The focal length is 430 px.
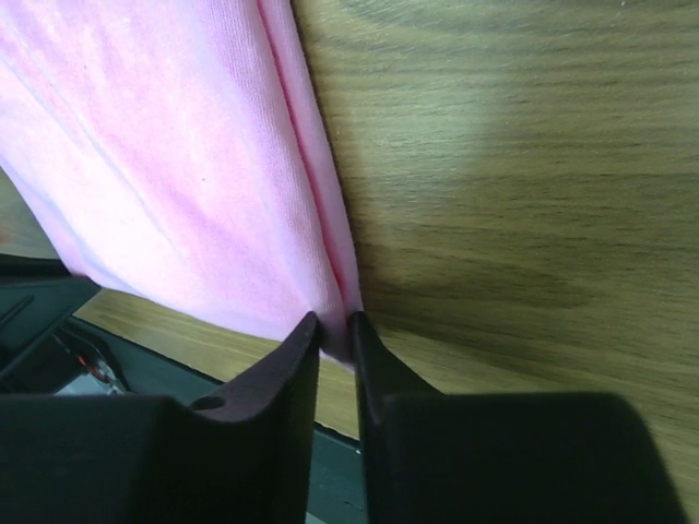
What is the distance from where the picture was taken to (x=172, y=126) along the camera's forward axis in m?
0.138

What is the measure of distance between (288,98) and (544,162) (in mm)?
64

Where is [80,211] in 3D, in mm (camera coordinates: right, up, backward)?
(-135, 26, -211)

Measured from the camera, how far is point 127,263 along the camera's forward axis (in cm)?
21.0

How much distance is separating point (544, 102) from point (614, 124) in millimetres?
13

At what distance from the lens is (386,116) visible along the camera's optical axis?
0.347 feet

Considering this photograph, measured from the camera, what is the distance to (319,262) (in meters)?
0.132

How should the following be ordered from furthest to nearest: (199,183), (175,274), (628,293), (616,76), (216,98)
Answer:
(175,274) → (199,183) → (216,98) → (628,293) → (616,76)

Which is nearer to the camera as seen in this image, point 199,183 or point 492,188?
point 492,188

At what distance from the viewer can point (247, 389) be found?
0.083m

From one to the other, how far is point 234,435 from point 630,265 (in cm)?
8.9

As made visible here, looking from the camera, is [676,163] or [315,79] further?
[315,79]

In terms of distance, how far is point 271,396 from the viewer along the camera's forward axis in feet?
0.255

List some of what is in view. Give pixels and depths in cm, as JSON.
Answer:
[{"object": "pink cloth", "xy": [175, 164], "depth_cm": 14.9}]

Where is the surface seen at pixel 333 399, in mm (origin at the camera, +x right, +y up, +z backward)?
(-9, -65, -208)

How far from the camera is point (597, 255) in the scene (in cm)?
9.6

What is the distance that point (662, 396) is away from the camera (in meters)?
0.106

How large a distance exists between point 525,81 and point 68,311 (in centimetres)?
29.7
